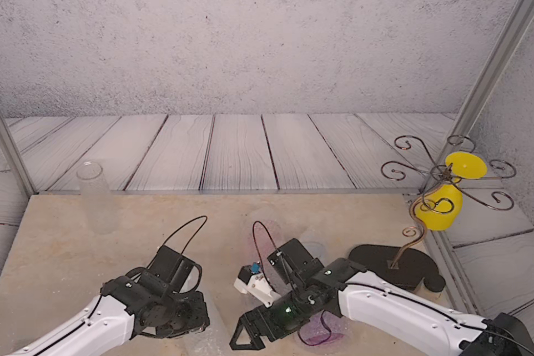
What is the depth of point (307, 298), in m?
0.646
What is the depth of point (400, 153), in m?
1.183
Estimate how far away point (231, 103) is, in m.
1.061
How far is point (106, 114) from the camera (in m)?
1.082
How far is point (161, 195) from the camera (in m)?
1.232
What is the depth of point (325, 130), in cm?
112.4
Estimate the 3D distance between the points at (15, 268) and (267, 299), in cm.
67.7
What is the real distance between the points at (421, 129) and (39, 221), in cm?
107.3
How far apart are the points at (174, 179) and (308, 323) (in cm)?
65.7
